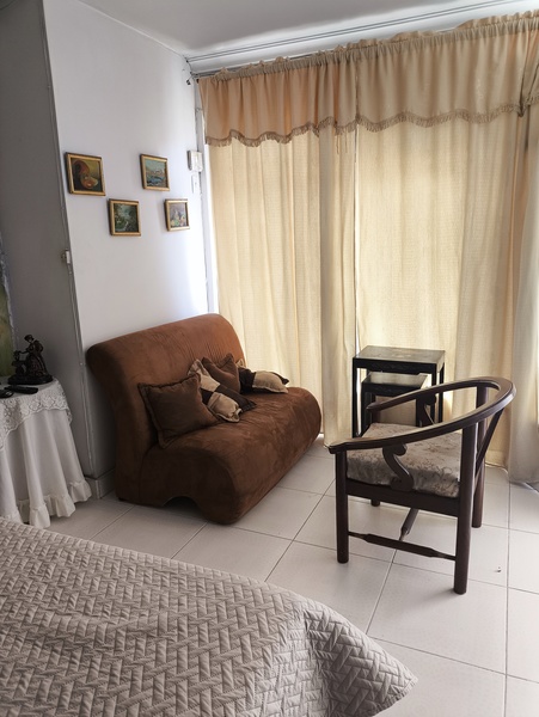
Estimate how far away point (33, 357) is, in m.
2.647
